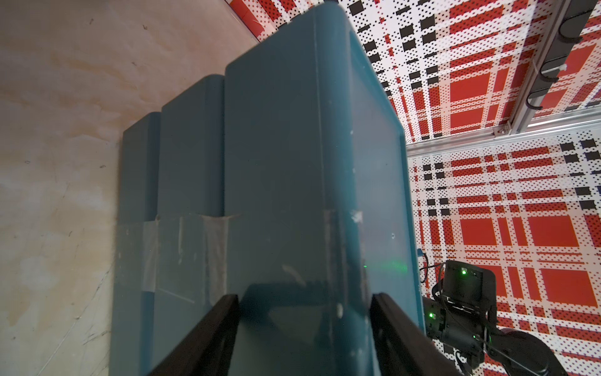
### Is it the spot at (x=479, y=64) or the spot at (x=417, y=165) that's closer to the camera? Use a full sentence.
Between the spot at (x=479, y=64) and the spot at (x=417, y=165), the one more in the foreground is the spot at (x=479, y=64).

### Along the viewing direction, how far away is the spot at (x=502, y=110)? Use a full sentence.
The spot at (x=502, y=110) appears at a camera distance of 53.6 cm.

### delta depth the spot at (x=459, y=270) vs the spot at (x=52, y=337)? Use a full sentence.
Subtracting the depth of the spot at (x=52, y=337) from that of the spot at (x=459, y=270) gives 20.3 cm.

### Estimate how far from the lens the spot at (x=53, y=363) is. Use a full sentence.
The estimated depth of the spot at (x=53, y=363) from the camera is 15.4 cm.

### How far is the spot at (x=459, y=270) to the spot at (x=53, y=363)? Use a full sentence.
The estimated distance from the spot at (x=53, y=363) to the spot at (x=459, y=270) is 49.6 cm.

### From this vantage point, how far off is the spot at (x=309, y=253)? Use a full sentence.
The distance from the camera to the spot at (x=309, y=253) comes out to 7.5 cm.

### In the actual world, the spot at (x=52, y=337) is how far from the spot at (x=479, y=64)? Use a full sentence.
The spot at (x=52, y=337) and the spot at (x=479, y=64) sit about 70.1 cm from each other.

